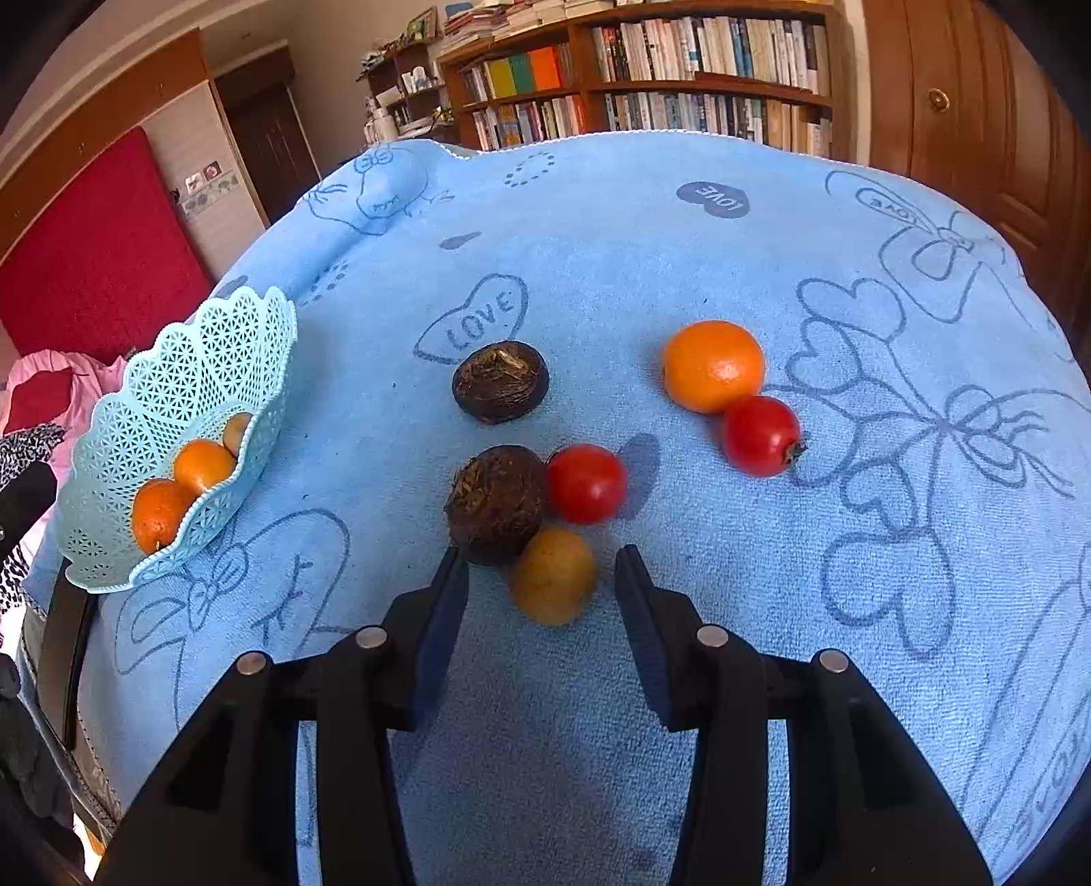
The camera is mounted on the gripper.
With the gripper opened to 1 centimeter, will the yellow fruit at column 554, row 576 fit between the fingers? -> no
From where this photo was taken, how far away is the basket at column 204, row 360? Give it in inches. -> about 9.1 inches
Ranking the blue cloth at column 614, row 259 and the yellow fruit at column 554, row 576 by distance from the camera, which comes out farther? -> the blue cloth
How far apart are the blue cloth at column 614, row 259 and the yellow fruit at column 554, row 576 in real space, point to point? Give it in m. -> about 0.203 meters
